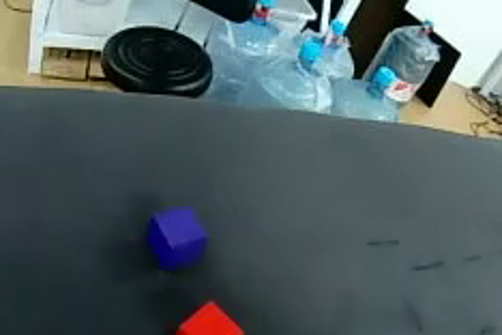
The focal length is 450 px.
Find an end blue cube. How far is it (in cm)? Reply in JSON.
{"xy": [179, 237], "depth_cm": 30.2}
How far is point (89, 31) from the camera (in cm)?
139.1
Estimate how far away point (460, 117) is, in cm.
252.0
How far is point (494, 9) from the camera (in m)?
2.41
